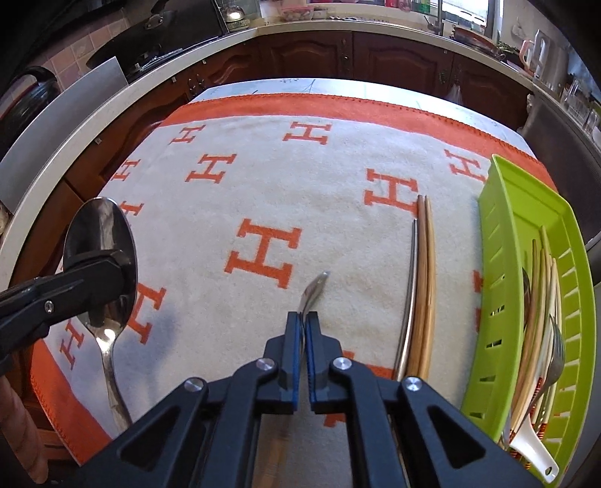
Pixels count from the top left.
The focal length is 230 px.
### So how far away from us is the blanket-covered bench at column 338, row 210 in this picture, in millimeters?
166 millimeters.

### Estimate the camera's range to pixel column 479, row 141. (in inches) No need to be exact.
8 inches.

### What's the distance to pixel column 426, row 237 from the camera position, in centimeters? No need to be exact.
14 centimeters.

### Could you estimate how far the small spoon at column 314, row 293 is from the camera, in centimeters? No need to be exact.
14 centimeters.

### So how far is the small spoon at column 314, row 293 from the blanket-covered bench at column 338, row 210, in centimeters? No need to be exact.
7 centimeters.

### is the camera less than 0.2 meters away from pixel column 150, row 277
Yes.

